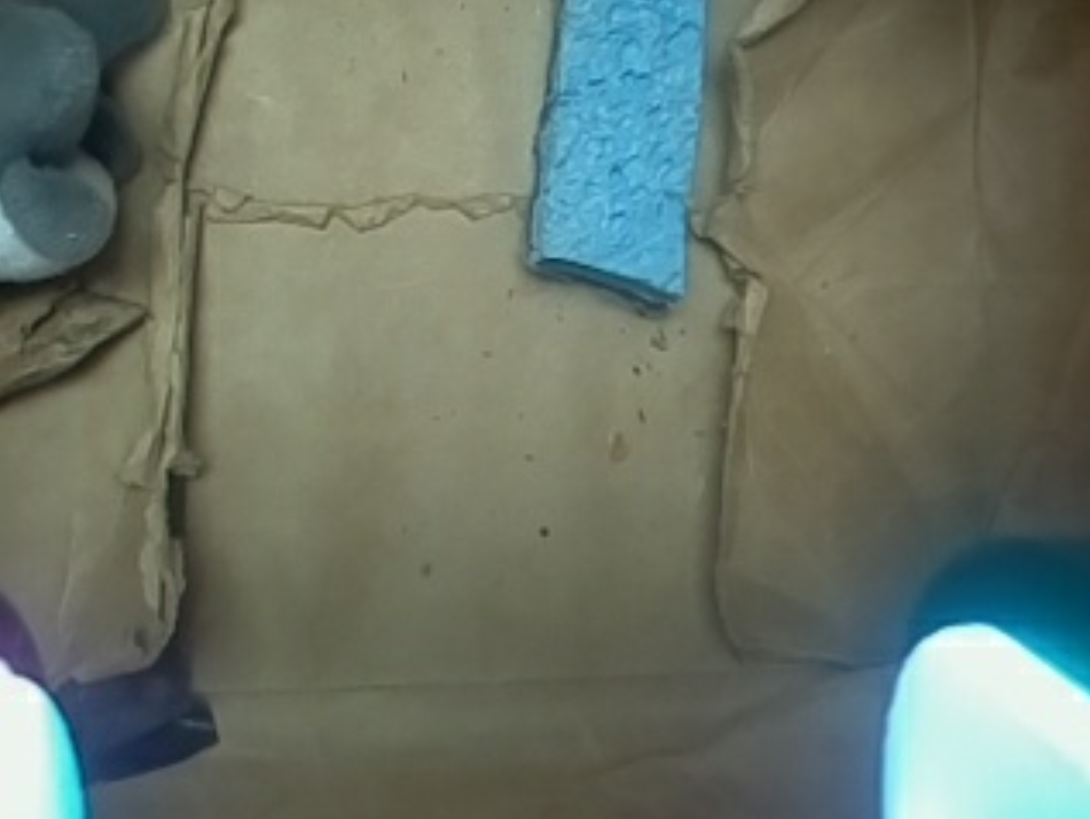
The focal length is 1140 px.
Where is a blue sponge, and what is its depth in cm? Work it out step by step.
Position in the image: (627, 98)
Edge pixels: (543, 94), (704, 111)
Apparent span = √((704 - 543)² + (111 - 94)²) = 162 px
Actual span ≈ 2.7 cm
Distance = focal length · actual span / apparent span = 1140 · 2.7 / 162 = 19.0 cm
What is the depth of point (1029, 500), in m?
0.194
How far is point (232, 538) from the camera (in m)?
0.205
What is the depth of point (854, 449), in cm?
20.5
